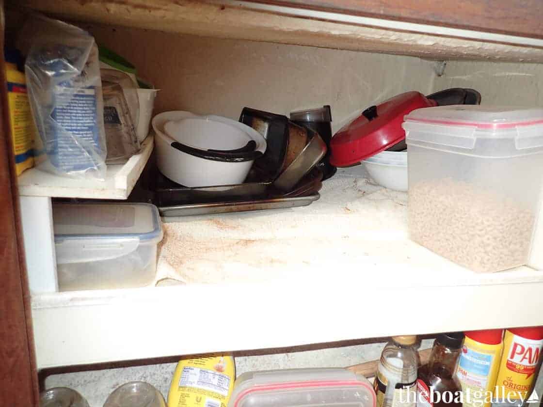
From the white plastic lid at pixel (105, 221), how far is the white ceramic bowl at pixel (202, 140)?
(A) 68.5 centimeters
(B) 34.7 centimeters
B
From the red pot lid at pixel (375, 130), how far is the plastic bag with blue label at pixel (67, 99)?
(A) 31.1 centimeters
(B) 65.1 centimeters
B
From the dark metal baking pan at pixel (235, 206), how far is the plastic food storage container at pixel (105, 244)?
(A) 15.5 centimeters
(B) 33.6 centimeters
B
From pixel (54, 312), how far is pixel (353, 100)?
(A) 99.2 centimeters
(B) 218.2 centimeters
A
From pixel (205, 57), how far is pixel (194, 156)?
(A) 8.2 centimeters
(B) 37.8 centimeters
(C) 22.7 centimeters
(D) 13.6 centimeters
B
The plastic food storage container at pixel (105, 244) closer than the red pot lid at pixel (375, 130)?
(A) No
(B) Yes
B
